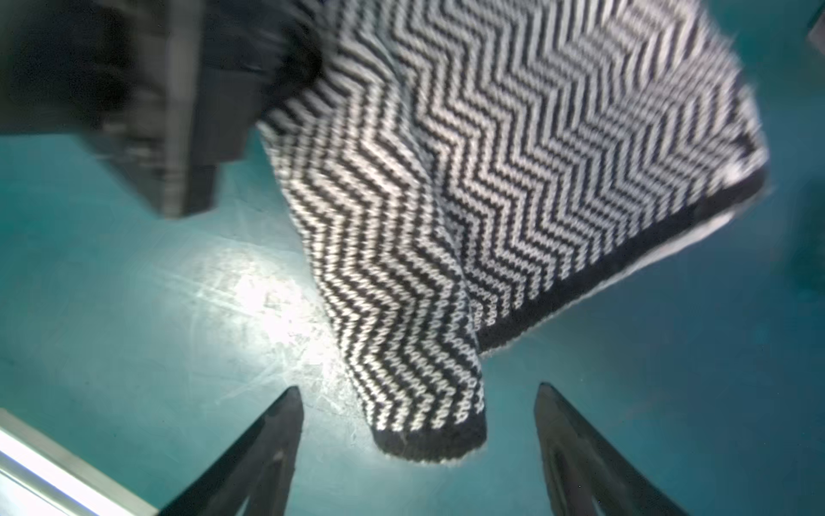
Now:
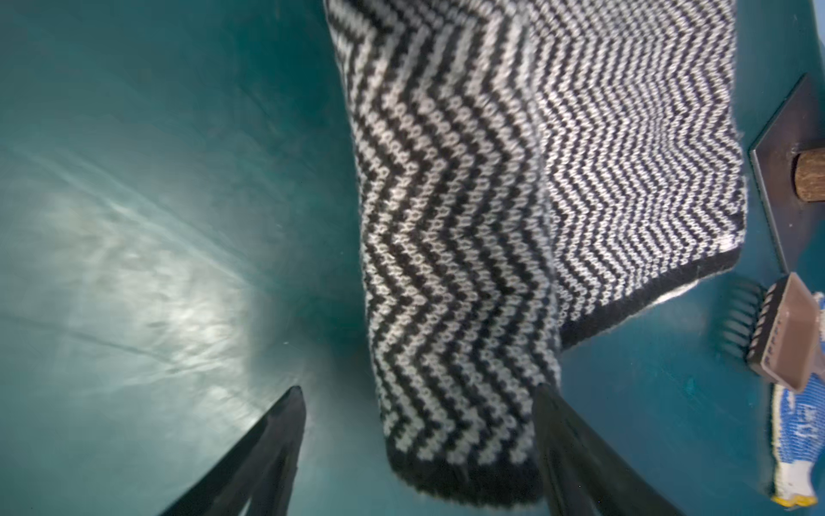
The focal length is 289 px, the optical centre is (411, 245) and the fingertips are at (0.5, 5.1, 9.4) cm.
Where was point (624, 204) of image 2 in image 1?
[573, 174]
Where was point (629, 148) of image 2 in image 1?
[565, 117]
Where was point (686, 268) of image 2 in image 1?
[679, 214]
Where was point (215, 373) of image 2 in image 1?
[272, 384]
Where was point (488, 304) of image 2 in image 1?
[409, 309]
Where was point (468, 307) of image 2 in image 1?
[394, 314]
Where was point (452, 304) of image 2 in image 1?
[379, 315]
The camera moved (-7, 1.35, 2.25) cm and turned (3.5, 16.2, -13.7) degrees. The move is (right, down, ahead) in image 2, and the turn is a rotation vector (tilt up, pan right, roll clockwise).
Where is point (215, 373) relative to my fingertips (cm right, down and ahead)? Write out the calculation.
In image 1: (272, 384)
Lens distortion: small
With the camera's turn undone = (272, 384) rotated by (-3.5, -16.2, 13.7) degrees = (102, 384)
Disparity in x = 102 - 215 = -113 px
Pixels from centre = 102 - 411 = -309 px
Depth = (focal length × move right - pixels from centre × move ahead) / disparity = (289 × (-7) - (-309) × 2.25) / (-113) = (-2023 - (-695.25)) / (-113) = -1327.75 / (-113) = 11.8 cm
Right of the camera ≈ -8.1 cm
Down from the camera ≈ 4.8 cm
Offset = (right, down, depth) - fingertips = (-8.1, 4.8, 11.8) - (0.5, 5.1, 9.4) = (-8.6, -0.3, 2.4) cm
Would closing now pinch that exact spot? no
